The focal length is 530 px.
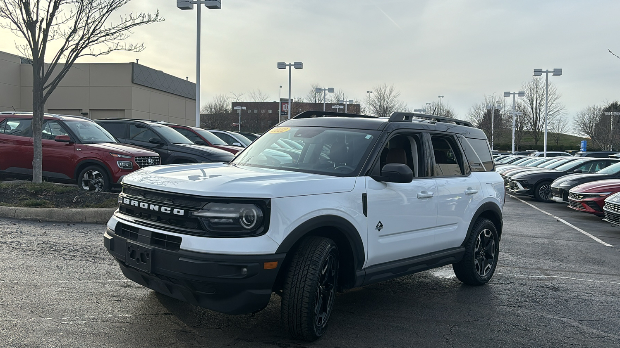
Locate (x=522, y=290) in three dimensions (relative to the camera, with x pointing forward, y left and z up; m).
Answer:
(5.98, -2.40, -1.31)

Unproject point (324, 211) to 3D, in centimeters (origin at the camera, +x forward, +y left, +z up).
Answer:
(402, -11, -28)

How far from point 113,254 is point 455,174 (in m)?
3.51

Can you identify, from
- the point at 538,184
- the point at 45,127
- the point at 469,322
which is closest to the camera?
the point at 469,322

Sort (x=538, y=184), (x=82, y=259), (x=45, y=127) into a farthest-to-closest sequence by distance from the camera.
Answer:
(x=538, y=184) > (x=45, y=127) > (x=82, y=259)

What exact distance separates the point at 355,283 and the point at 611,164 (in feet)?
50.1

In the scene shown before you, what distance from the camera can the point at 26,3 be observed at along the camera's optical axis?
1100cm

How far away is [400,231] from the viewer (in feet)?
15.7

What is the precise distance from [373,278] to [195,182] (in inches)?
67.8

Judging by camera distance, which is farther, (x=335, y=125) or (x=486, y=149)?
(x=486, y=149)

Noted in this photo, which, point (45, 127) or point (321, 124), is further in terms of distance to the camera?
point (45, 127)

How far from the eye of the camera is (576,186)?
1414 centimetres

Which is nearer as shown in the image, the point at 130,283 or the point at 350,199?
the point at 350,199

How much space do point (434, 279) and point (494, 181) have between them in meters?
1.38

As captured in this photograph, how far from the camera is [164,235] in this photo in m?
3.81

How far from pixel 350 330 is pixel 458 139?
8.76ft

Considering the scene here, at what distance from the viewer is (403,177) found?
4.45m

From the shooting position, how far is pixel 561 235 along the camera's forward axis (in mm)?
10215

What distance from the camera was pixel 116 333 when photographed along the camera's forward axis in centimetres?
403

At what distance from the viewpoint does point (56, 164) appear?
11.4m

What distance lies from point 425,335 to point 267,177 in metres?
1.83

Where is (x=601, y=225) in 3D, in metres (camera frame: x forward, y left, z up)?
(12.17, -6.71, -1.18)

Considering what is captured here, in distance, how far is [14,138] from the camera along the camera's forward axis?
11.8 metres
